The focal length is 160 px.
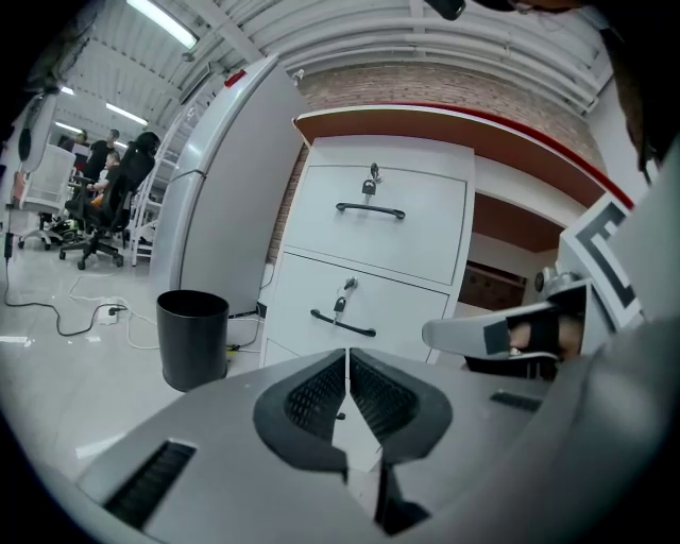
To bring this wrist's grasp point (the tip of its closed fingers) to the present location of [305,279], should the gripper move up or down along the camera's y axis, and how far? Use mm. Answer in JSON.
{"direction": "up", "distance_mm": 37}

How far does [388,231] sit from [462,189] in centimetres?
14.5

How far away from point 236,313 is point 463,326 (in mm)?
1053

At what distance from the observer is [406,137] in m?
0.237

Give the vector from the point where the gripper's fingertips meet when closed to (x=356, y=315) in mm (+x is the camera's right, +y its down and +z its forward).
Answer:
(16, 18, 144)

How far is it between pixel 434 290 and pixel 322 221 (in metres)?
0.218

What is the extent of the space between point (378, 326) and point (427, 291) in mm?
92

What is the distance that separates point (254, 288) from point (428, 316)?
0.987 metres

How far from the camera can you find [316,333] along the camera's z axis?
27.5 centimetres

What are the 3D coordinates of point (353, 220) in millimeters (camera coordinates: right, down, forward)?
(19, -86, 263)

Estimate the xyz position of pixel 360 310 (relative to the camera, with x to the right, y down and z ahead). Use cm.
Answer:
(3.0, 6.4, 25.2)

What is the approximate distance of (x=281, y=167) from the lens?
83.9cm

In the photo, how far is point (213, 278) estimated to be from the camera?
0.654 metres

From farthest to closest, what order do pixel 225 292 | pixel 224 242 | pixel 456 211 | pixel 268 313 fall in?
pixel 225 292
pixel 224 242
pixel 268 313
pixel 456 211

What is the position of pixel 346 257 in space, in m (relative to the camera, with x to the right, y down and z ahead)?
(0.008, -0.022, 0.263)

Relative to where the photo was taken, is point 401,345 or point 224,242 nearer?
point 401,345

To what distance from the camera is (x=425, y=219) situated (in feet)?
0.744

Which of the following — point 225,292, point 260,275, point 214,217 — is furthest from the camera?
point 260,275

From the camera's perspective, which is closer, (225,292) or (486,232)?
(486,232)

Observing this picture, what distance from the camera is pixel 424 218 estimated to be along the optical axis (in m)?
0.228

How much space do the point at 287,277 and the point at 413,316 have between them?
0.762 ft

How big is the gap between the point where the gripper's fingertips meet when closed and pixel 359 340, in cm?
15.4

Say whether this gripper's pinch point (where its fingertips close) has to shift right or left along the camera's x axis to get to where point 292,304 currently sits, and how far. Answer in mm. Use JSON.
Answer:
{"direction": "left", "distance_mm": 101}

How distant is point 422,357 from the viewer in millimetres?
216

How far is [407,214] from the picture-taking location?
0.774 feet

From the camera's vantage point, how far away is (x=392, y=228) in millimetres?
242
